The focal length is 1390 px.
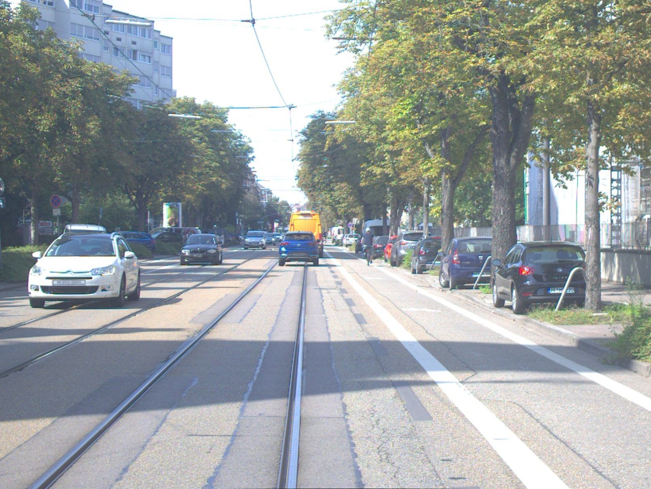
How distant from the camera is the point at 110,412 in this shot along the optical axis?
11761mm

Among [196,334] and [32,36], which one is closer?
[196,334]

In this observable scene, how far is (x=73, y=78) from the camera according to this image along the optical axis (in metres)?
43.6

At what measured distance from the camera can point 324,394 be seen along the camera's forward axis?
13.1 metres

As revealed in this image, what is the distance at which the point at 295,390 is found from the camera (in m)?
13.5

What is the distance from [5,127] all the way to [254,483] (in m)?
39.1

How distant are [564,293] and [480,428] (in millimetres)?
16843

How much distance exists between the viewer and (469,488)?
8.31m

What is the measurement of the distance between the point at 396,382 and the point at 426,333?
7.63 meters

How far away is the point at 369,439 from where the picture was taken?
10.4m

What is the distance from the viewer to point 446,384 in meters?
14.1

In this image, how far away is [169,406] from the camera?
12.2 meters

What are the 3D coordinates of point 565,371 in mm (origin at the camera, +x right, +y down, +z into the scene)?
(2776, 1461, 16100)

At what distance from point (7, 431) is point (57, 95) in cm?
3305

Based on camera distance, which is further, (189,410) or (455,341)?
(455,341)

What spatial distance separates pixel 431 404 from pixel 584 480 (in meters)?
3.69

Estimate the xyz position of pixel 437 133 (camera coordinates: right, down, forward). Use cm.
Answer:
(392, -385, 4894)

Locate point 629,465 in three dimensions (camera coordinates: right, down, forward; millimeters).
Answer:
(2033, 1464, 9305)

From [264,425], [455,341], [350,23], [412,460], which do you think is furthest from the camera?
[350,23]

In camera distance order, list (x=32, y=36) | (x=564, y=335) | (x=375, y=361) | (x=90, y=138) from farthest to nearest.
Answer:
(x=90, y=138)
(x=32, y=36)
(x=564, y=335)
(x=375, y=361)

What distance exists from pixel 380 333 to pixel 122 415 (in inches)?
388

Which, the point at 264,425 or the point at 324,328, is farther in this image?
the point at 324,328

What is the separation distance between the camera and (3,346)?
18.5m
